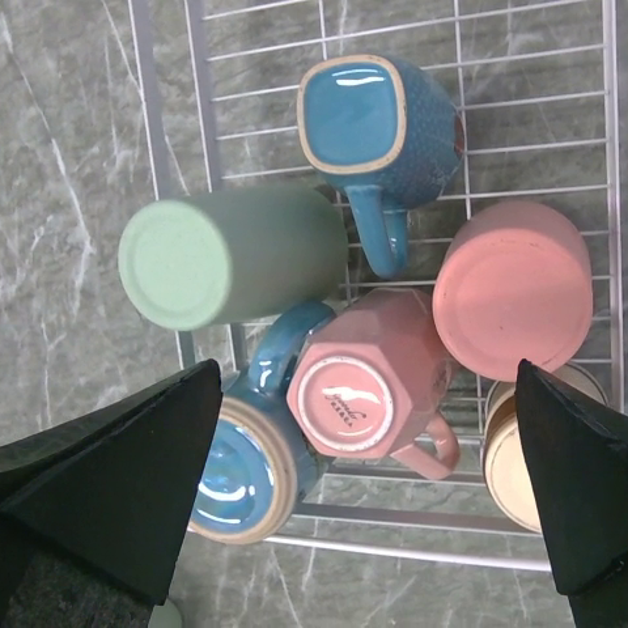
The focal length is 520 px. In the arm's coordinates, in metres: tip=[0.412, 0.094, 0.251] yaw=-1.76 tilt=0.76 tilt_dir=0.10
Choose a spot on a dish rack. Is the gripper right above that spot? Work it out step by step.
Dish rack: at (455, 26)
Going straight down, the gripper lands at: (464, 287)
Error right in the picture ≈ -0.008 m
Error up in the picture ≈ 0.177 m
Picture right, in the arm's axes = (cos(yaw), sin(yaw)) = (cos(-1.76), sin(-1.76)) = (-0.188, -0.982)
Picture up, in the arm's axes = (-sin(yaw), cos(yaw)) = (0.982, -0.188)
Move = error right × picture right + error up × picture up = -0.008 × (-0.188, -0.982) + 0.177 × (0.982, -0.188) = (0.175, -0.025) m
New position = tip + move = (0.412, 0.094) + (0.175, -0.025) = (0.587, 0.069) m
Length of the move = √(0.175² + (-0.025)²) = 0.177 m
Lined up (within 0.02 m)? 0.177 ≥ 0.02, so no
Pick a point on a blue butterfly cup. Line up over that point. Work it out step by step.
Blue butterfly cup: at (380, 124)
Going straight down, the gripper lands at: (464, 287)
Error right in the picture ≈ -0.019 m
Error up in the picture ≈ 0.086 m
Picture right, in the arm's axes = (cos(yaw), sin(yaw)) = (cos(-1.76), sin(-1.76)) = (-0.188, -0.982)
Picture up, in the arm's axes = (-sin(yaw), cos(yaw)) = (0.982, -0.188)
Move = error right × picture right + error up × picture up = -0.019 × (-0.188, -0.982) + 0.086 × (0.982, -0.188) = (0.088, 0.002) m
New position = tip + move = (0.412, 0.094) + (0.088, 0.002) = (0.500, 0.096) m
Length of the move = √(0.088² + 0.002²) = 0.088 m
Already lined up (within 0.02 m)? 0.088 ≥ 0.02, so no
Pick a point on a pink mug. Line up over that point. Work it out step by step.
Pink mug: at (374, 372)
Going straight down, the gripper lands at: (464, 287)
Error right in the picture ≈ -0.021 m
Error up in the picture ≈ -0.023 m
Picture right, in the arm's axes = (cos(yaw), sin(yaw)) = (cos(-1.76), sin(-1.76)) = (-0.188, -0.982)
Picture up, in the arm's axes = (-sin(yaw), cos(yaw)) = (0.982, -0.188)
Move = error right × picture right + error up × picture up = -0.021 × (-0.188, -0.982) + (-0.023) × (0.982, -0.188) = (-0.019, 0.025) m
New position = tip + move = (0.412, 0.094) + (-0.019, 0.025) = (0.393, 0.119) m
Length of the move = √((-0.019)² + 0.025²) = 0.031 m
Already lined up (within 0.02 m)? 0.031 ≥ 0.02, so no
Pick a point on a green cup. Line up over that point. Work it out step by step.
Green cup: at (229, 255)
Going straight down, the gripper lands at: (464, 287)
Error right in the picture ≈ -0.082 m
Error up in the picture ≈ 0.030 m
Picture right, in the arm's axes = (cos(yaw), sin(yaw)) = (cos(-1.76), sin(-1.76)) = (-0.188, -0.982)
Picture up, in the arm's axes = (-sin(yaw), cos(yaw)) = (0.982, -0.188)
Move = error right × picture right + error up × picture up = -0.082 × (-0.188, -0.982) + 0.030 × (0.982, -0.188) = (0.045, 0.075) m
New position = tip + move = (0.412, 0.094) + (0.045, 0.075) = (0.457, 0.169) m
Length of the move = √(0.045² + 0.075²) = 0.087 m
Already lined up (within 0.02 m)? 0.087 ≥ 0.02, so no
